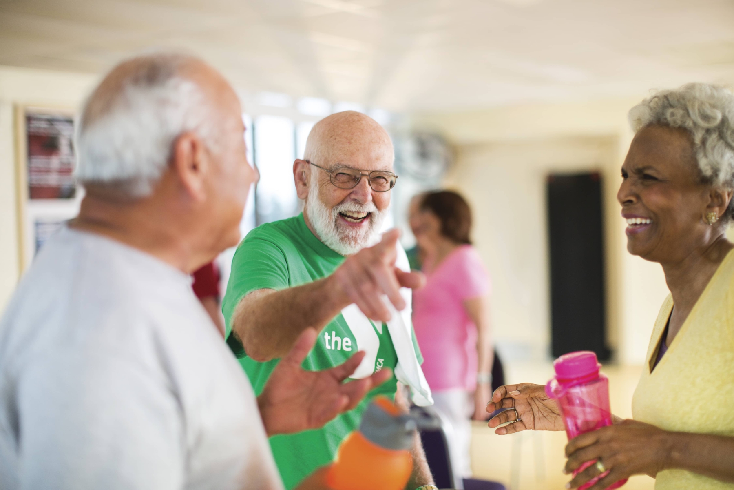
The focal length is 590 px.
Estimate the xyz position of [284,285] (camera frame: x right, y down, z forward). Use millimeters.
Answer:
(-192, 93, 1361)

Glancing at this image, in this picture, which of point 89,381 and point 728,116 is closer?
point 89,381

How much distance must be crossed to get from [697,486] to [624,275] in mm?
6655

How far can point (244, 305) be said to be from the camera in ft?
4.07

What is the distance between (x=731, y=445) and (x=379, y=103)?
6.39 meters

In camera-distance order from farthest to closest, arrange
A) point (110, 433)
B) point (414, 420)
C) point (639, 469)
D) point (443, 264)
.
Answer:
1. point (443, 264)
2. point (639, 469)
3. point (414, 420)
4. point (110, 433)

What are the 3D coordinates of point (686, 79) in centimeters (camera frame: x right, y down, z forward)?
(325, -167, 598)

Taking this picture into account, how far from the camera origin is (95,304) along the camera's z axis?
0.70m

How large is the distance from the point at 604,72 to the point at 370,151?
486 cm

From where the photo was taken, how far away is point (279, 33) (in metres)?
3.95

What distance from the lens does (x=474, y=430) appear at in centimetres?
544

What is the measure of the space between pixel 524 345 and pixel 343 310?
704cm

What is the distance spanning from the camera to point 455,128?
8086 millimetres

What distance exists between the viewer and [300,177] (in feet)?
5.78

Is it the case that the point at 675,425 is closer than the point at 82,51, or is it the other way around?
the point at 675,425

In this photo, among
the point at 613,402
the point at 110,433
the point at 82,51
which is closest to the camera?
the point at 110,433

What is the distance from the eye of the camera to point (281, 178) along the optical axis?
22.8 feet

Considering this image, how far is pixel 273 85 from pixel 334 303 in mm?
5168

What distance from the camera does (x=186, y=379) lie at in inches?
28.4

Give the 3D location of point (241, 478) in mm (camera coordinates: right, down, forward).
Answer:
(-164, 305, 769)

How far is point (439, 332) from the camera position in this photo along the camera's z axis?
3479 millimetres

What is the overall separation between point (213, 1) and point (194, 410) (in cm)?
302

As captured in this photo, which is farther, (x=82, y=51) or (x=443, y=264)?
(x=82, y=51)
